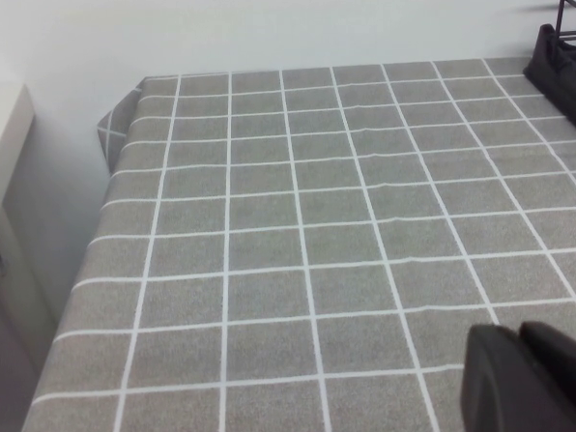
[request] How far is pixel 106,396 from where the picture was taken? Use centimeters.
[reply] approximately 29.1 centimeters
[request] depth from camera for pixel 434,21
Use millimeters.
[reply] approximately 546 millimeters
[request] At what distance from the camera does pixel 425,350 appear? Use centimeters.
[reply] approximately 30.6 centimeters
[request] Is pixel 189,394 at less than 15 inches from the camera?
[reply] yes
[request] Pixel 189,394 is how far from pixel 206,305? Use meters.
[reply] approximately 0.058 meters
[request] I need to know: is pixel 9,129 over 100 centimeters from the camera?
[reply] no
